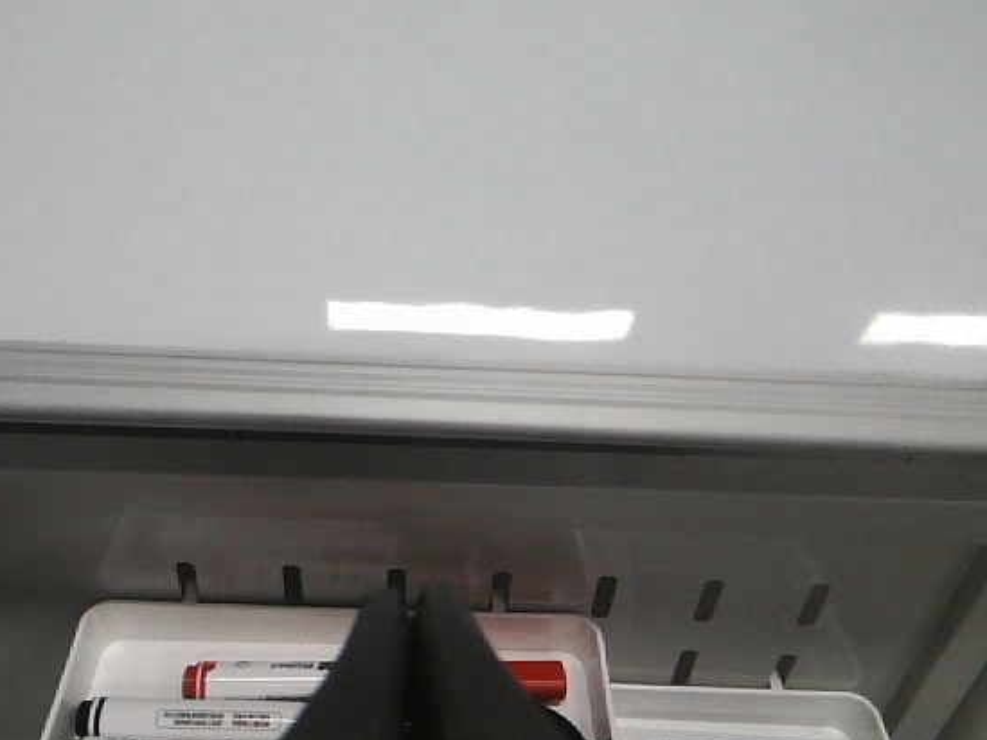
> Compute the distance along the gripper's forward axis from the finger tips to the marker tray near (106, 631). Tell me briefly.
Still 19.4 centimetres.
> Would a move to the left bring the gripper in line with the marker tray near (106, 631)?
Yes.
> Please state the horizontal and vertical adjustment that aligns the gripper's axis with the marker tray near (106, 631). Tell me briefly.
You'd move 11.9 centimetres left and 12.9 centimetres down.
